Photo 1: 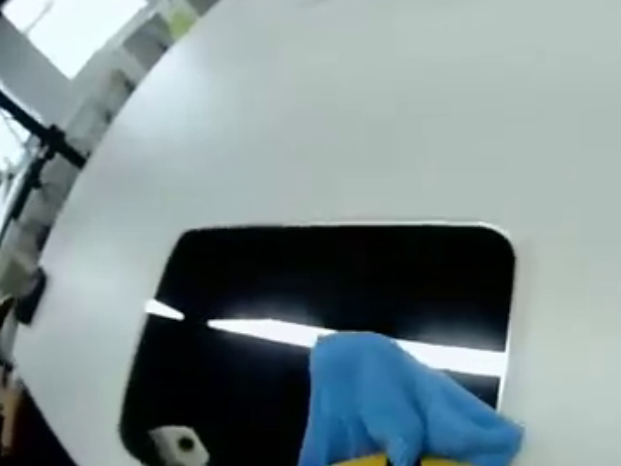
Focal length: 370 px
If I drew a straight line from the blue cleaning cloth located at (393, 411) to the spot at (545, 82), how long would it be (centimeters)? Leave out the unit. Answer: 20.1
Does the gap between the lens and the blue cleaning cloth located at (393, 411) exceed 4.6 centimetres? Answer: yes
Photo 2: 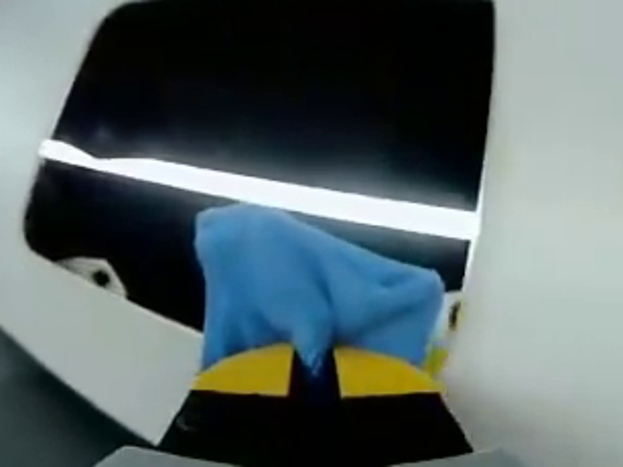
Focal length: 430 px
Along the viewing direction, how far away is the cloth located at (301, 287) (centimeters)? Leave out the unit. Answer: 11.4
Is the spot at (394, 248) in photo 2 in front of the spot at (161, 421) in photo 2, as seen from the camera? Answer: yes
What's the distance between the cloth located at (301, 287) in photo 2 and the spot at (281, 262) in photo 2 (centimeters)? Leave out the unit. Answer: 0.9
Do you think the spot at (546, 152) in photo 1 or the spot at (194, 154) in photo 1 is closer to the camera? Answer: spot at (546, 152) in photo 1
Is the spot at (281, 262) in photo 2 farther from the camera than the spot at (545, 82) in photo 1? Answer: no
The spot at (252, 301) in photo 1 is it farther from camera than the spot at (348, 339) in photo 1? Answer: yes
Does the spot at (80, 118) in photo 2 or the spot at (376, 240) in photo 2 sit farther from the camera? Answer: spot at (80, 118) in photo 2
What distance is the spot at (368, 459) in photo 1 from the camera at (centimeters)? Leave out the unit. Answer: 8.7
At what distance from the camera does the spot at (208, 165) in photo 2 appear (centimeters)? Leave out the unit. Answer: 16.7
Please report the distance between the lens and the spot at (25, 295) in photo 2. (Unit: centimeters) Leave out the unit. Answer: 20.1
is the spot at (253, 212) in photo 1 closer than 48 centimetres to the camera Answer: yes
